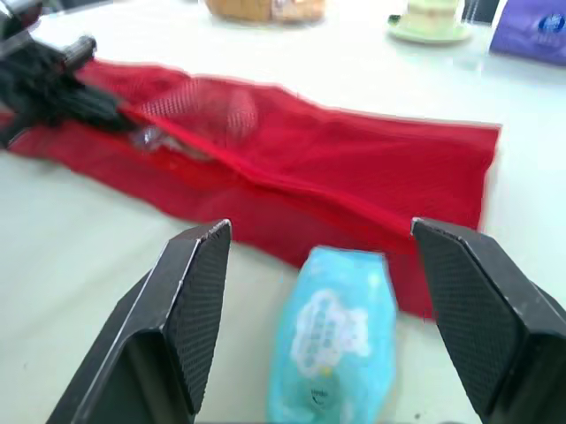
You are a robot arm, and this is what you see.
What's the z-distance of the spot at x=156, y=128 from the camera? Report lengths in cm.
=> Roughly 27.3 cm from the viewpoint.
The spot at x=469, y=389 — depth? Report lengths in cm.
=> About 7.2 cm.
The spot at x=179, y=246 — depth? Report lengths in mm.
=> 76 mm from the camera.
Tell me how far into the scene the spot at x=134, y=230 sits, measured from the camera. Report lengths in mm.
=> Looks like 227 mm.
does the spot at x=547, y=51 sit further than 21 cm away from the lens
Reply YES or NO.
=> YES
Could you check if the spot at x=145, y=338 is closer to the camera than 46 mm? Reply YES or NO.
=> NO
